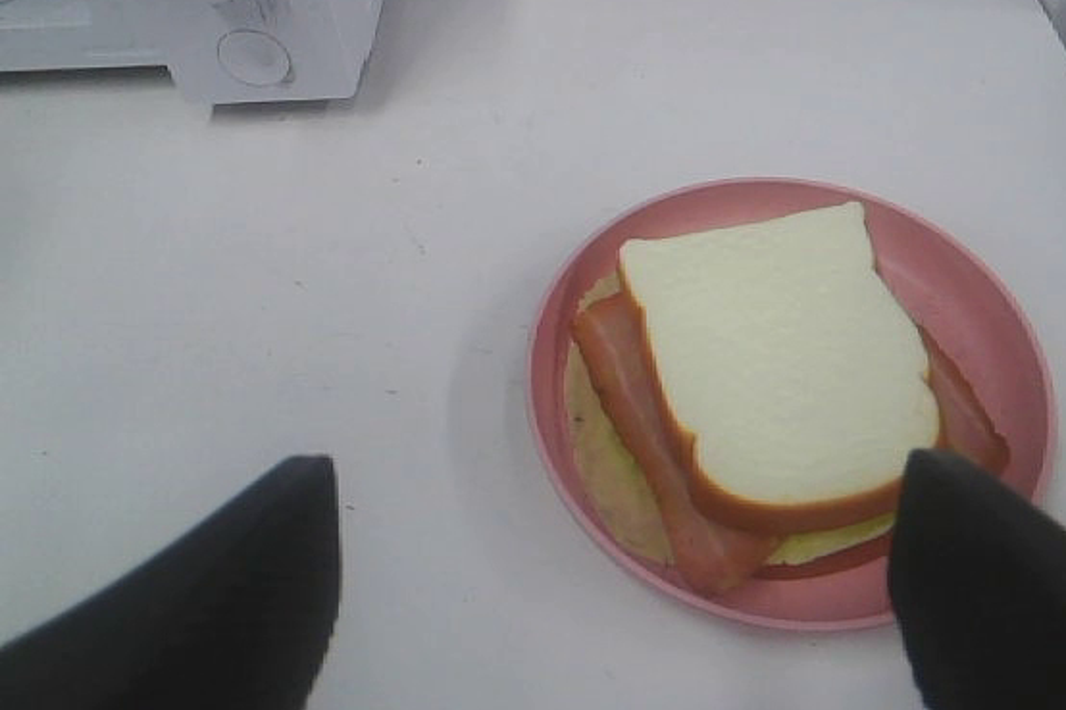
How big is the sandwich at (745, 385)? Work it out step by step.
True size ≈ 14.7 cm
Edges: (657, 240), (853, 564)
Size in pixels = sqrt((853 - 657)^2 + (564 - 240)^2) = 379 px
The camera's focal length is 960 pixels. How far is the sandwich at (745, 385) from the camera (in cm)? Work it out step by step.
Depth = focal length * true size / size in pixels = 960 * 14.7 / 379 = 37.2 cm
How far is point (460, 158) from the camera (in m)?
0.51
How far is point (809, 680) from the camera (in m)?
0.34
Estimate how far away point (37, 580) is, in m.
0.37
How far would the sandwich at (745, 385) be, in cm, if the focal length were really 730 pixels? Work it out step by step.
Depth = focal length * true size / size in pixels = 730 * 14.7 / 379 = 28.3 cm
